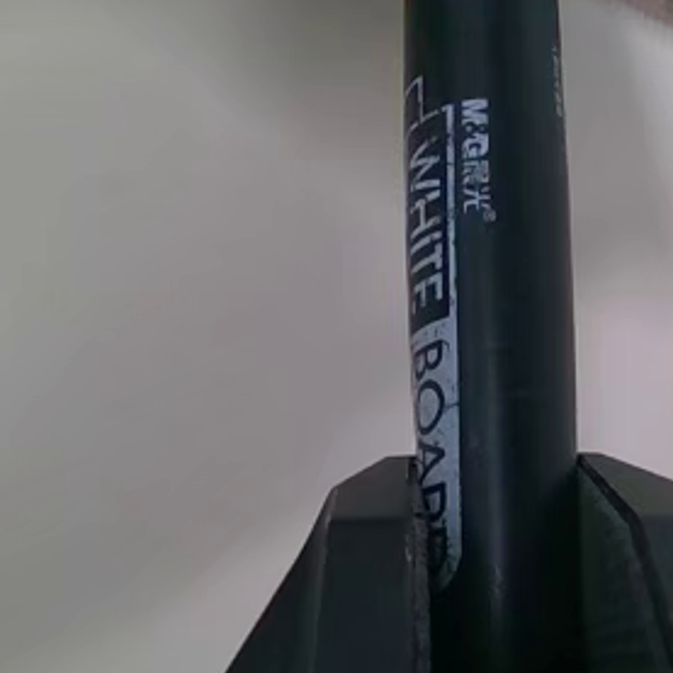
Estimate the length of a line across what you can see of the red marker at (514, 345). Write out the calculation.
True size: about 1.6 cm
Edges: (411, 349), (574, 343)
Size in pixels = sqrt((574 - 411)^2 + (349 - 343)^2) = 163 px
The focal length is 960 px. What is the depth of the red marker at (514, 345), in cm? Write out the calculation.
Distance from the camera = focal length * true size / size in pixels = 960 * 1.6 / 163 = 9.4 cm
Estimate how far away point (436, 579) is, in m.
0.087
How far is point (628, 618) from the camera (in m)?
0.072
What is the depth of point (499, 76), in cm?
9.8
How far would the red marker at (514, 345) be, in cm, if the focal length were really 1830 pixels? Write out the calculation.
Distance from the camera = focal length * true size / size in pixels = 1830 * 1.6 / 163 = 18.0 cm
